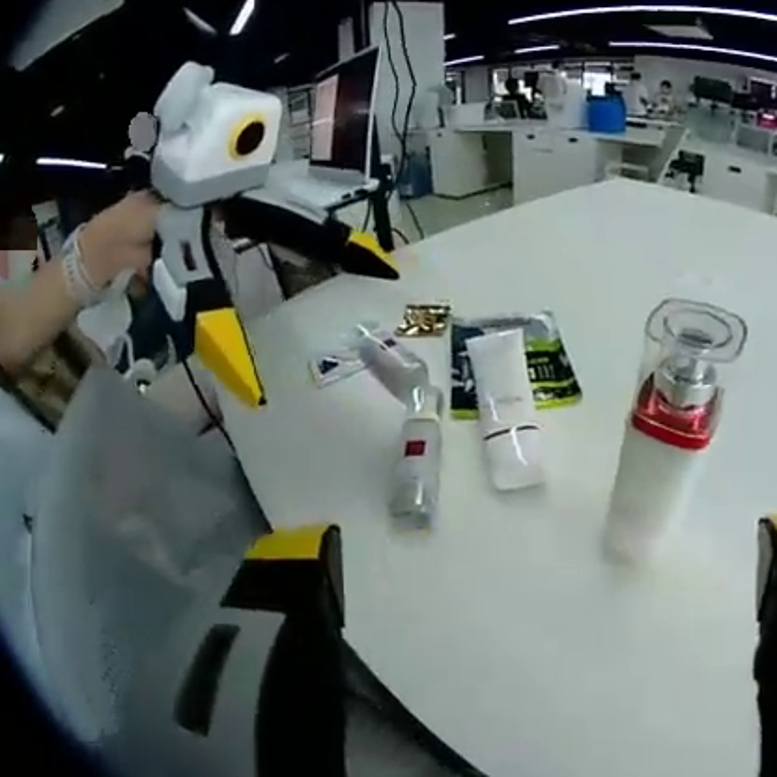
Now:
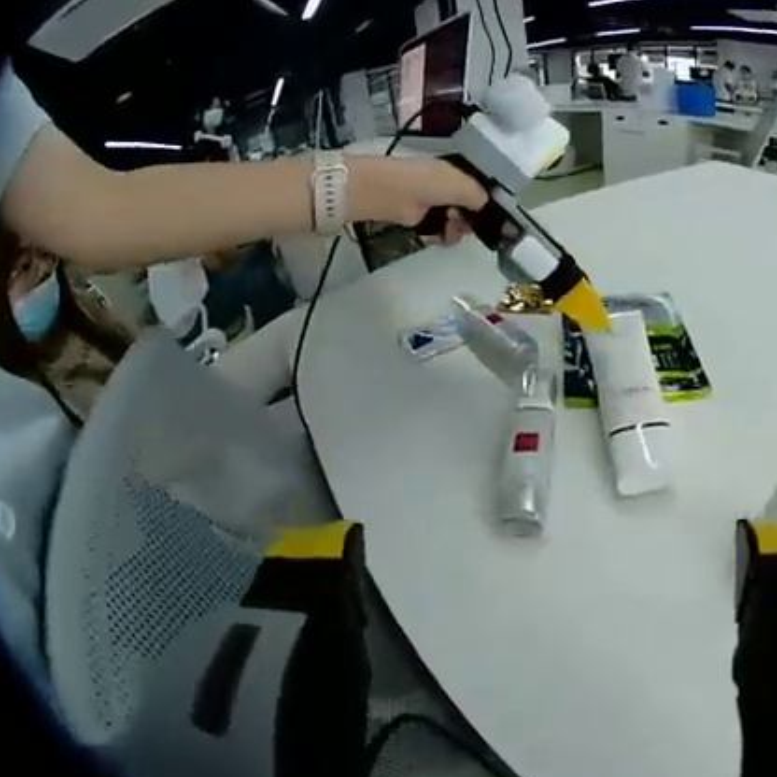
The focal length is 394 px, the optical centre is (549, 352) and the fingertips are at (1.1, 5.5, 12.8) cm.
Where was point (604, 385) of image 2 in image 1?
[482, 397]
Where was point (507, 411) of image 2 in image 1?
[399, 423]
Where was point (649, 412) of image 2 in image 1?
[522, 417]
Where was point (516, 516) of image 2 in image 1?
[408, 511]
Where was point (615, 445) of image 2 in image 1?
[491, 447]
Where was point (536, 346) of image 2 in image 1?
[426, 366]
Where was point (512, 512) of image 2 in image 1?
[405, 508]
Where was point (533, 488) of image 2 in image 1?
[422, 487]
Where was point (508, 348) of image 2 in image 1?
[402, 368]
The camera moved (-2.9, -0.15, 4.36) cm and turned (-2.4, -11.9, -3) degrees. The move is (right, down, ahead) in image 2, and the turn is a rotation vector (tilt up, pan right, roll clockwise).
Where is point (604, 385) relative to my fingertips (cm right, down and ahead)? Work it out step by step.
Match in image 1: (482, 397)
Lens distortion: small
With the camera's turn undone = (482, 397) rotated by (2.4, 11.9, 3) degrees = (563, 378)
Shift in x = 563 - 604 = -41 px
Pixels from centre = 563 - 549 = 14 px
Depth = (focal length × move right - pixels from centre × move ahead) / shift = (394 × (-2.9) - 14 × 4.36) / (-41) = (-1142.6 - 61.04) / (-41) = -1203.64 / (-41) = 29.4 cm
Right of the camera = (x - centre x) × depth / focal length = (604 - 549) × 29.4 / 394 = 4.1 cm
Down from the camera = (y - centre y) × depth / focal length = (385 - 352) × 29.4 / 394 = 2.5 cm
Offset = (right, down, depth) - fingertips = (4.1, 2.5, 29.4) - (1.1, 5.5, 12.8) = (3.0, -3.0, 16.6) cm
Is that point where the fingertips would close? no
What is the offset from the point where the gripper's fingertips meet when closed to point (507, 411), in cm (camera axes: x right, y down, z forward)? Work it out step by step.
Match in image 1: (399, 423)
Lens distortion: too large to triangulate
Estimated depth ≈ 30.2 cm
Right of the camera = (x - centre x) × depth / focal length = (507 - 549) × 30.2 / 394 = -3.2 cm
Down from the camera = (y - centre y) × depth / focal length = (411 - 352) × 30.2 / 394 = 4.5 cm
Offset = (right, down, depth) - fingertips = (-3.2, 4.5, 30.2) - (1.1, 5.5, 12.8) = (-4.3, -1.0, 17.4) cm
Is that point where the fingertips would close? no
